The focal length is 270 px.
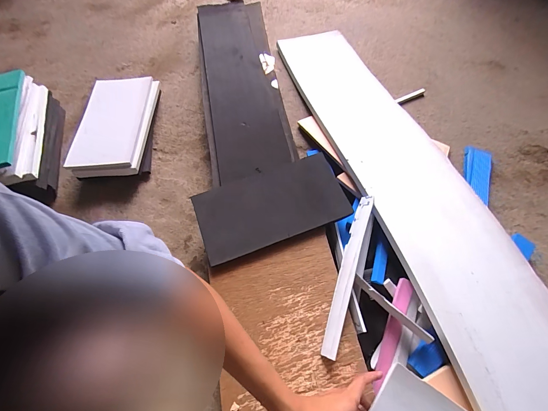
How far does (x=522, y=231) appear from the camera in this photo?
1.869 ft

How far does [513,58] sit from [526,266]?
0.725 metres

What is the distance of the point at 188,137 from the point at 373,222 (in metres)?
0.505

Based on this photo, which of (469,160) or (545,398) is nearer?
(545,398)

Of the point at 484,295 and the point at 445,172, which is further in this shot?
the point at 445,172

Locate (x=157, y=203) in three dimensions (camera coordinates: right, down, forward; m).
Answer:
(-0.272, -0.005, 0.630)

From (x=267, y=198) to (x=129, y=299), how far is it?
328 mm

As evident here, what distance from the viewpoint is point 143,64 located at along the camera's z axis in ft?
2.834

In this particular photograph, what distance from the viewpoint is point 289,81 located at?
31.52 inches

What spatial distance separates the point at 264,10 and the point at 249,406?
1.145 meters

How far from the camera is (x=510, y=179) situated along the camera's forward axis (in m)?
0.627

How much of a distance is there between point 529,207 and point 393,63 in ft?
1.709

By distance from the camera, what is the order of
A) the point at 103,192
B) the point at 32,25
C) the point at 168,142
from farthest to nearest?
1. the point at 32,25
2. the point at 168,142
3. the point at 103,192

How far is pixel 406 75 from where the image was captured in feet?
2.606

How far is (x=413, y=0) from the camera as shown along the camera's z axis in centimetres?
97.6

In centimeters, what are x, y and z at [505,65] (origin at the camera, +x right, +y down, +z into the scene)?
(67.1, -40.6, 80.8)

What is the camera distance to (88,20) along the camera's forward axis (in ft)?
3.212

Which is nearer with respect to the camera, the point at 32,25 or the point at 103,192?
the point at 103,192

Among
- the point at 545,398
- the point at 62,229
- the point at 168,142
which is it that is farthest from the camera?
the point at 168,142

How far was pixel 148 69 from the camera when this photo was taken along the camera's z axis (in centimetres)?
85.0

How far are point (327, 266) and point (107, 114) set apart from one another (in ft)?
2.411

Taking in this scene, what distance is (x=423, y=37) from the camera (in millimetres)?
861

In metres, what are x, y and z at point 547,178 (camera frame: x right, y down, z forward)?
(0.617, -0.061, 0.626)
